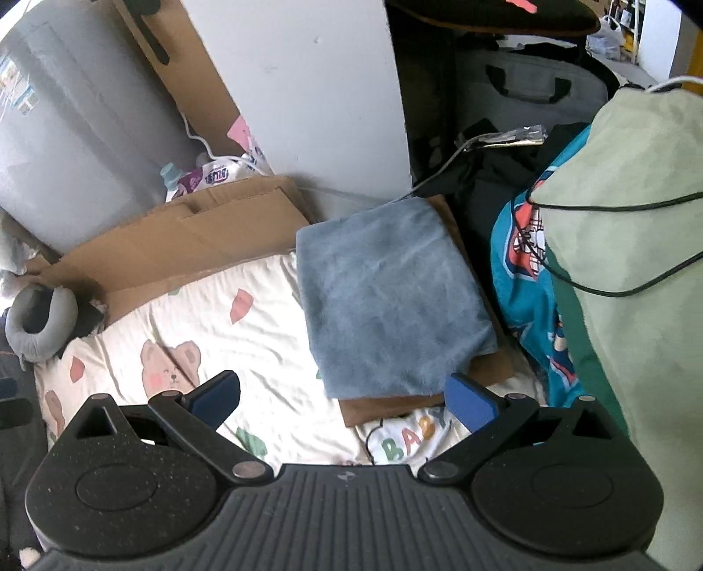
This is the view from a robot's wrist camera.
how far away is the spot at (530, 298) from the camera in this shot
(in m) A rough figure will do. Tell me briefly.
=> 0.41 m.
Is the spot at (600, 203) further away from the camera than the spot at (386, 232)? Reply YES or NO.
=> NO.
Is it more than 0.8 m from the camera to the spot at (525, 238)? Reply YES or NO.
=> NO.
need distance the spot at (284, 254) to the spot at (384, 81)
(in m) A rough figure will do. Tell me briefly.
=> About 0.42 m, straight-line.
